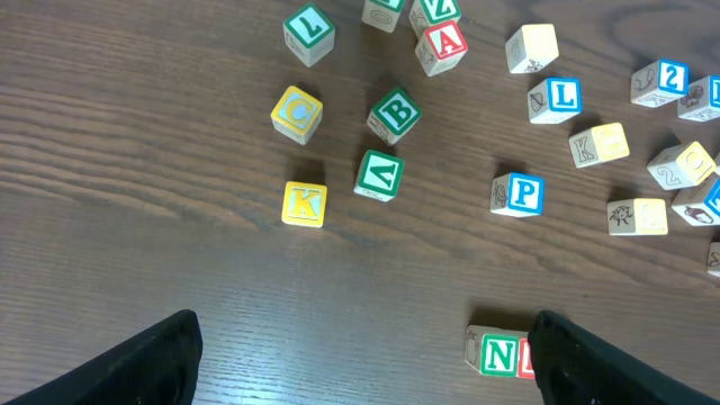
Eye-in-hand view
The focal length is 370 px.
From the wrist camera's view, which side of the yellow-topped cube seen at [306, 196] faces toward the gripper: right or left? Right
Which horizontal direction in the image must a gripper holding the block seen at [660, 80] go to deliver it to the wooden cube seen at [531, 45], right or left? Left
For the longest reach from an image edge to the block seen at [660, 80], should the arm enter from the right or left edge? Left
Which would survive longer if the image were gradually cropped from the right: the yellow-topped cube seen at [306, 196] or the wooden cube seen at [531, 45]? The yellow-topped cube
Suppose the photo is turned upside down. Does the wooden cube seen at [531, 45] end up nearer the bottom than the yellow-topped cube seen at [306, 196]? Yes
